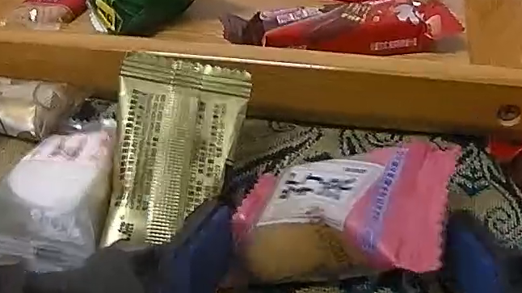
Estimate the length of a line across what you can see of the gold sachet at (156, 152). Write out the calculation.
True size ~ 3.3 cm
Endpoints: (117, 148), (229, 160)
Size in pixels = sqrt((229 - 117)**2 + (160 - 148)**2) = 113 px
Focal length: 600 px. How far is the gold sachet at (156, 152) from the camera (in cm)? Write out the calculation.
Distance from the camera = focal length * true size / size in pixels = 600 * 3.3 / 113 = 17.5 cm
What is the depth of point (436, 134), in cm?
21.0
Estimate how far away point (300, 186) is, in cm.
14.0
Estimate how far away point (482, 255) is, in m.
0.101
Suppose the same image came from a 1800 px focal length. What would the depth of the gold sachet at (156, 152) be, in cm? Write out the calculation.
Distance from the camera = focal length * true size / size in pixels = 1800 * 3.3 / 113 = 52.6 cm
